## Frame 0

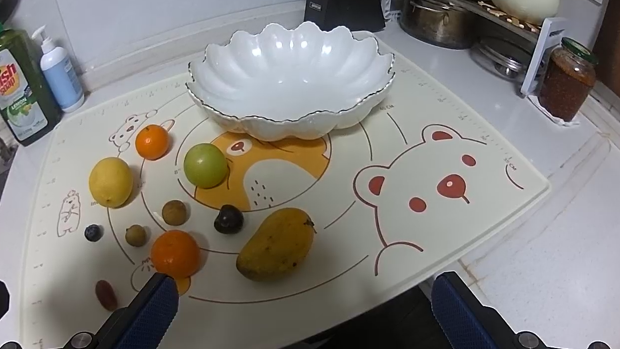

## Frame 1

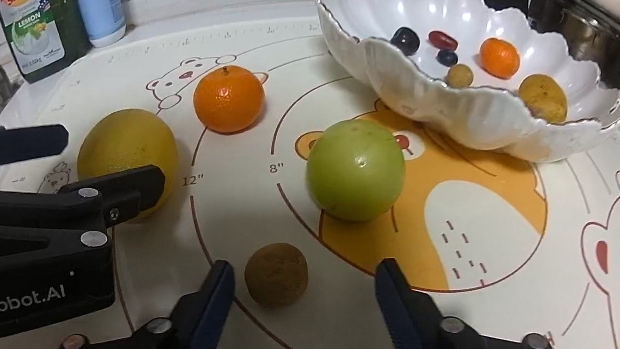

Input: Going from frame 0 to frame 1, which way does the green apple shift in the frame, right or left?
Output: right
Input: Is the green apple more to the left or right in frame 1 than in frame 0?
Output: right
